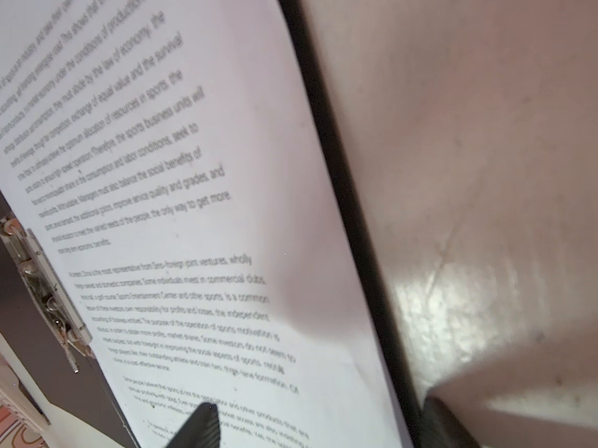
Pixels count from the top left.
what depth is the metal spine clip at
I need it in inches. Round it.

9 inches

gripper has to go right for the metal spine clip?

no

